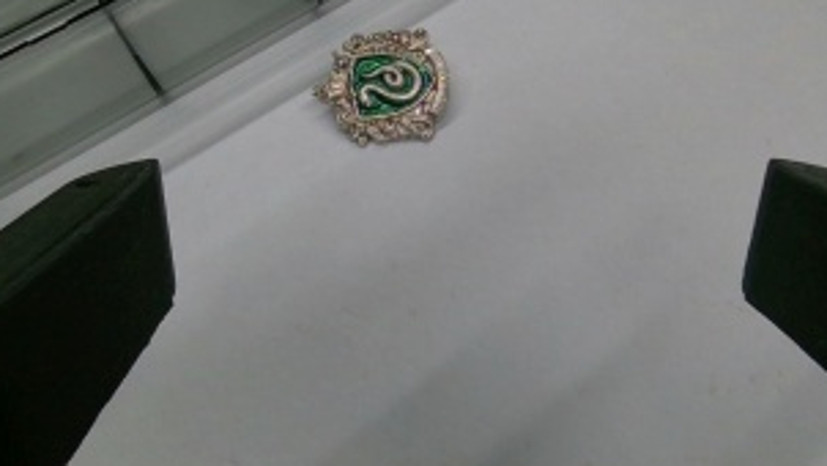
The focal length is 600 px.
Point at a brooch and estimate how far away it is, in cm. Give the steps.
Location: (387, 86)
Edges: (316, 93), (444, 81)
Size in pixels = √((444 - 316)² + (93 - 81)²) = 129 px
Actual size ≈ 3.8 cm
Depth = focal length × actual size / size in pixels = 600 × 3.8 / 129 = 17.7 cm
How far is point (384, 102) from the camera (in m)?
0.173
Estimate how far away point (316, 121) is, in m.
0.180
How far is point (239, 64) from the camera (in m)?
0.196
